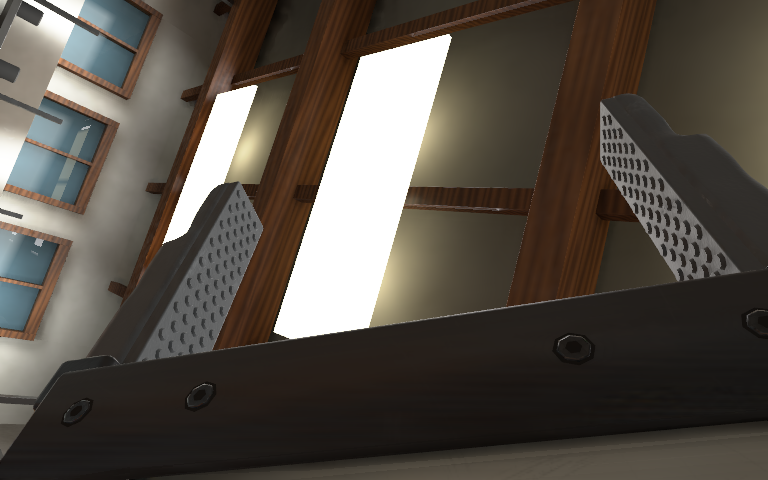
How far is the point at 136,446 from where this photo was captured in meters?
0.064

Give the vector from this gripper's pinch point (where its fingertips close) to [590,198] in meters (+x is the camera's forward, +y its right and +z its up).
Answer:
(1.636, 0.761, 0.133)

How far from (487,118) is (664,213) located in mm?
2621

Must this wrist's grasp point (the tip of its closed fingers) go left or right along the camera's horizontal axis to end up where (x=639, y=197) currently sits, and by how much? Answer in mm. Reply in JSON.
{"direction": "right", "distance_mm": 52}

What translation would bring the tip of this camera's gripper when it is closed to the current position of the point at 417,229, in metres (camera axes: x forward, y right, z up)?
(2.525, 0.178, 0.037)

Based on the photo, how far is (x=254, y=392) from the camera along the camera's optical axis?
65 mm

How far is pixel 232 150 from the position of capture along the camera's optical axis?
3891mm

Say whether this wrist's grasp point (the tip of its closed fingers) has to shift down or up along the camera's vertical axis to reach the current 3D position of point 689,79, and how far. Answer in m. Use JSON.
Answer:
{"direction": "up", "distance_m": 0.633}

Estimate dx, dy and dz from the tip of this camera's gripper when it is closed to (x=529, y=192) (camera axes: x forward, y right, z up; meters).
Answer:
(1.899, 0.613, 0.181)

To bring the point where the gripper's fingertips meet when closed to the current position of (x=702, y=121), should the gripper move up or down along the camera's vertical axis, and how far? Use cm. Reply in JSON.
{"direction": "up", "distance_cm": 44.1}

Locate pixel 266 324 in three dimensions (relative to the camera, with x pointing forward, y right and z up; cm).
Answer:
(316.9, -77.7, -55.9)

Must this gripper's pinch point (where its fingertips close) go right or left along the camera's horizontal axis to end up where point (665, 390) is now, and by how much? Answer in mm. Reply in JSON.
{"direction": "right", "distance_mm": 20}

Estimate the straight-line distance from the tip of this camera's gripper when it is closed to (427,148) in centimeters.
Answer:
273.1

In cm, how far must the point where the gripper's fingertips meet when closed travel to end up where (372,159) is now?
256.5

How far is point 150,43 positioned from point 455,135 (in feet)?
12.767

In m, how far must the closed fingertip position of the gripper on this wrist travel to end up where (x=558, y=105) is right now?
1.933

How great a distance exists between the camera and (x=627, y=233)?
1928 mm

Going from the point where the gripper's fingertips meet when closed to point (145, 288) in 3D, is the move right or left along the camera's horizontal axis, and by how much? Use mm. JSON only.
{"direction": "left", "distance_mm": 68}

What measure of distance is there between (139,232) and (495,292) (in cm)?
428.8

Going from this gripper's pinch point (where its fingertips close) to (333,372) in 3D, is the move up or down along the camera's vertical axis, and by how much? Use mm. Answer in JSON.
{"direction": "down", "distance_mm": 40}
